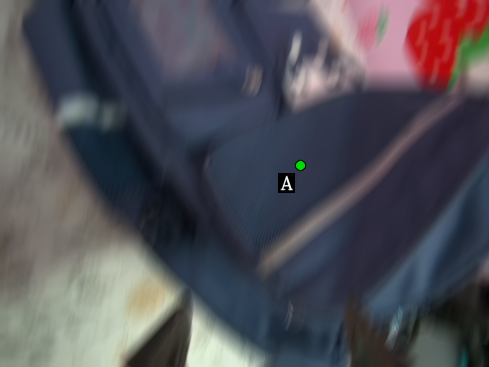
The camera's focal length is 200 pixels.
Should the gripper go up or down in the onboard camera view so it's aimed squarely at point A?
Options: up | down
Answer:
up
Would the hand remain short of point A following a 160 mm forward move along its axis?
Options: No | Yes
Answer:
No
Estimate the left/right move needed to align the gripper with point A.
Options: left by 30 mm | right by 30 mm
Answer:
right by 30 mm
